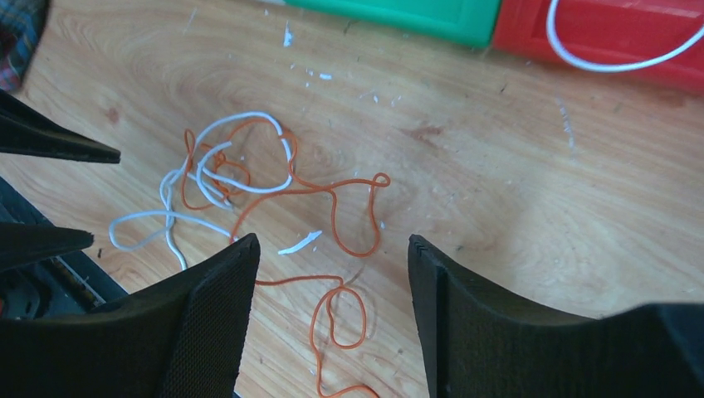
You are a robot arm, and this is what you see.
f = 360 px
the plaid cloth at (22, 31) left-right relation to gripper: left
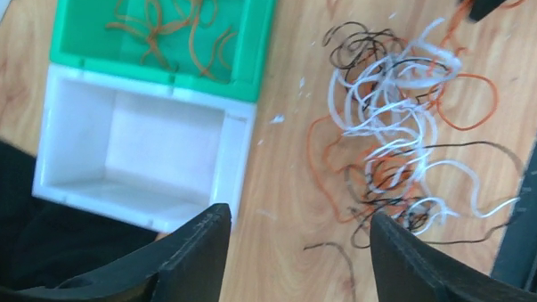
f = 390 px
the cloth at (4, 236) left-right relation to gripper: left
